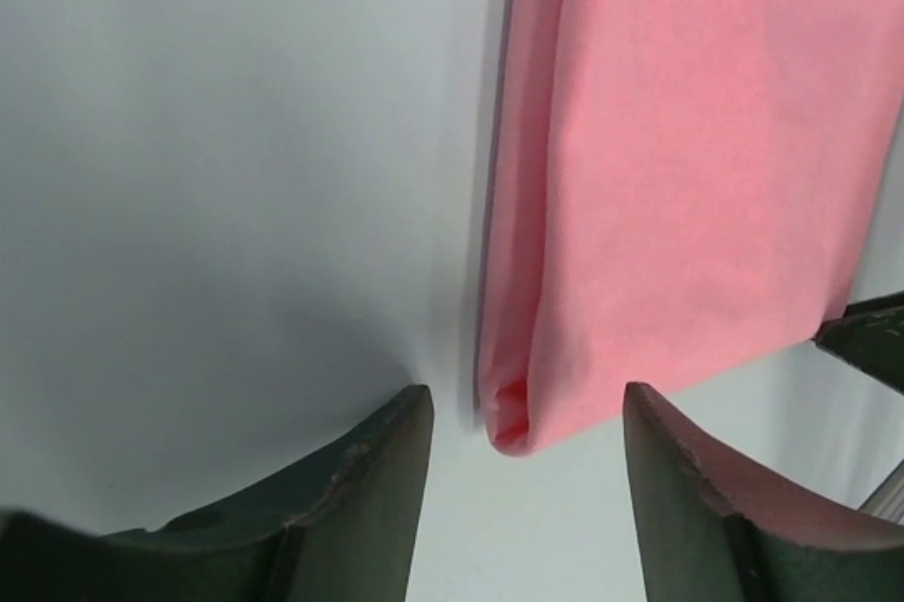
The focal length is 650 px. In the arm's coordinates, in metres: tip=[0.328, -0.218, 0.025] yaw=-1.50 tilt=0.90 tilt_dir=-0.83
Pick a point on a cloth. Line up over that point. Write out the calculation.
Cloth: at (708, 69)
Going straight down, the gripper lands at: (483, 377)
Gap right in the image ≈ 0.075 m
Gap up in the image ≈ 0.070 m
Image right, in the arm's axes = (cos(yaw), sin(yaw)) = (cos(-1.50), sin(-1.50)) = (0.071, -0.997)
Image up, in the arm's axes = (-sin(yaw), cos(yaw)) = (0.997, 0.071)
Move = gap right * image right + gap up * image up = 0.075 * (0.071, -0.997) + 0.070 * (0.997, 0.071) = (0.075, -0.070) m
Target = tip + move = (0.328, -0.218) + (0.075, -0.070) = (0.403, -0.288) m
Length of the move = sqrt(0.075^2 + (-0.070)^2) = 0.103 m
Lined up already (within 0.02 m)? 0.103 >= 0.02, so no
